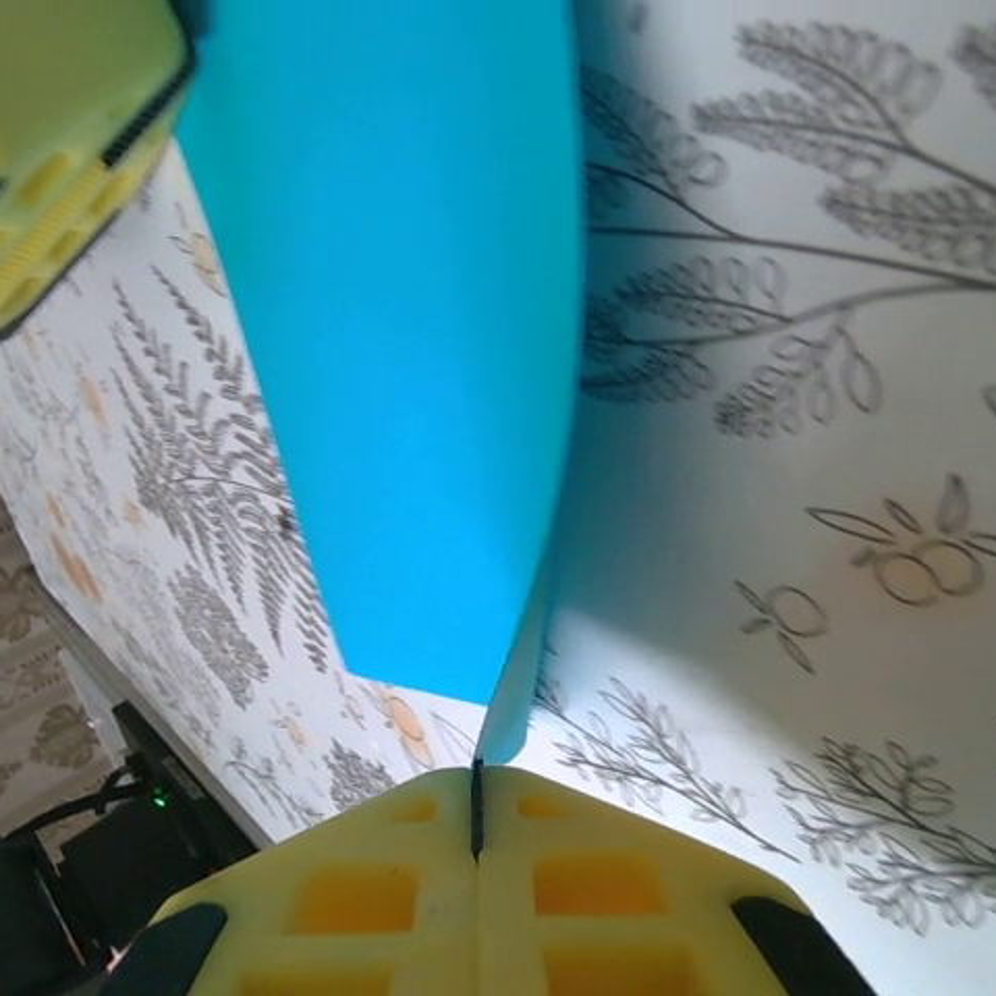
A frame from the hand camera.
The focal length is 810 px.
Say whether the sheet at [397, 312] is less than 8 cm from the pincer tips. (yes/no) yes
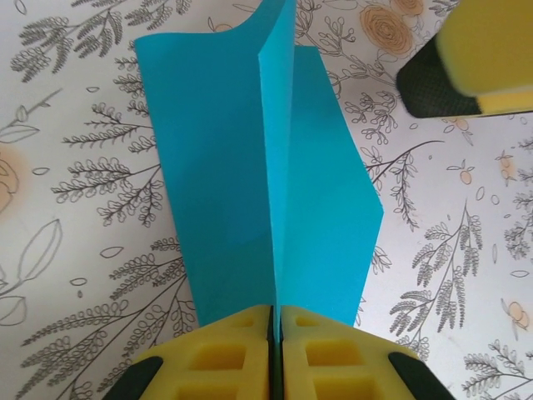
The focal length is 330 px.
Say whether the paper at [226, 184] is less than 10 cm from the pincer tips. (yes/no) yes
